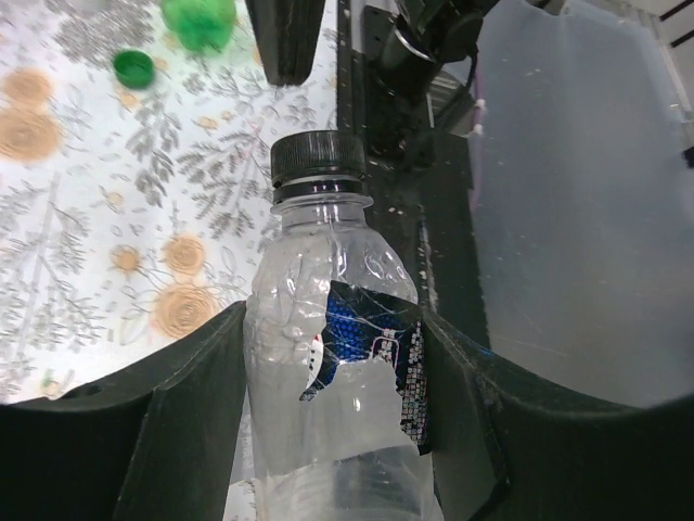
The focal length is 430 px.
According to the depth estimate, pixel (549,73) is 0.562 meters from the camera.
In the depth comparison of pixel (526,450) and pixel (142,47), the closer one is pixel (526,450).
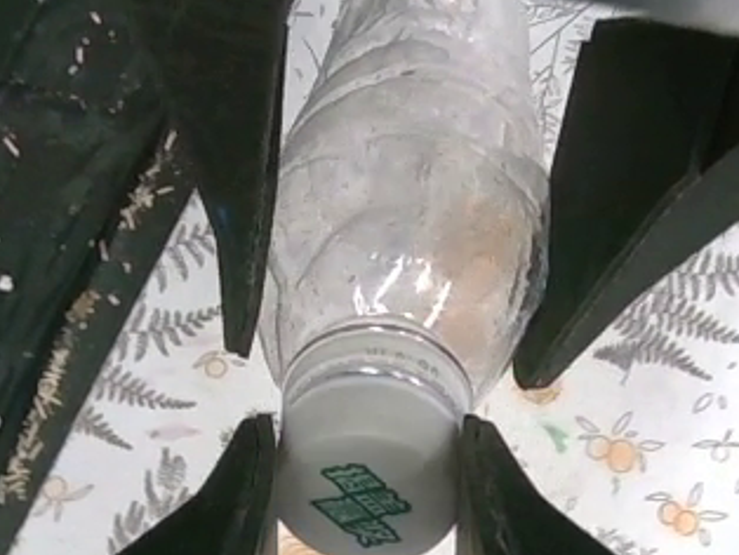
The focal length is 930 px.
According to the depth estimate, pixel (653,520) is 0.356 meters from the camera.
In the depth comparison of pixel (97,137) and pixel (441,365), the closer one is pixel (441,365).
